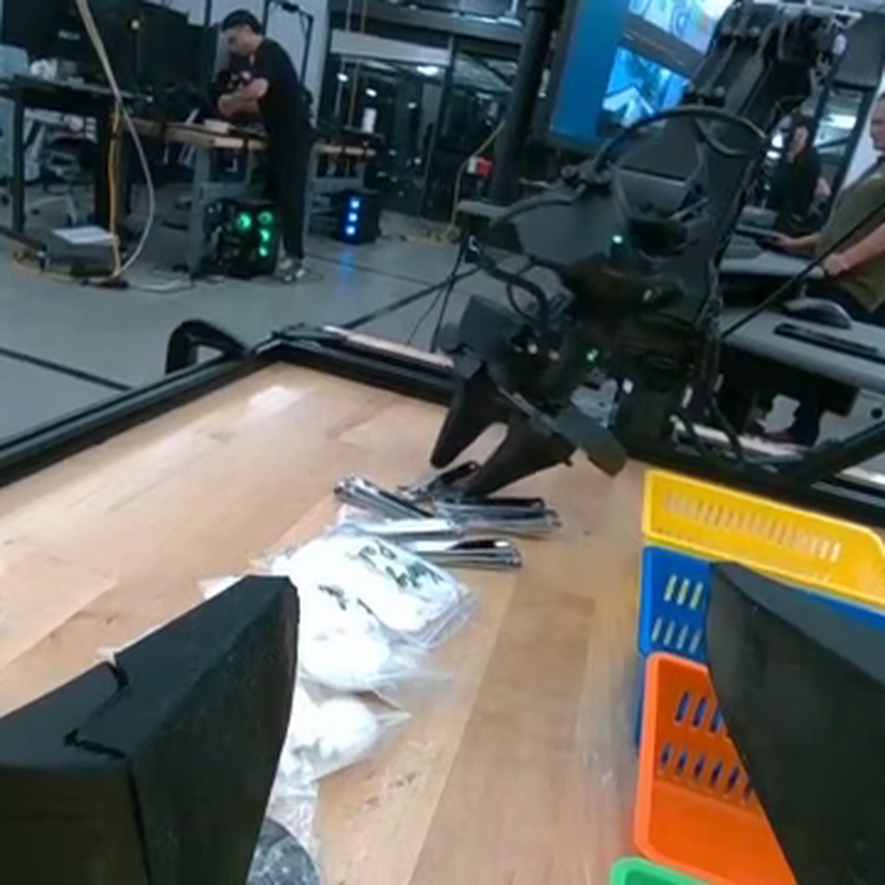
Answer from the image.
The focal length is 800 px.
1. Is the orange bin seen at [704, 834] neither left of the centre nor in the exact middle of the photo?
yes
2. To hold on to the blue bin seen at [677, 576] for as long as possible while panning, which way should the camera go, left or right?
right
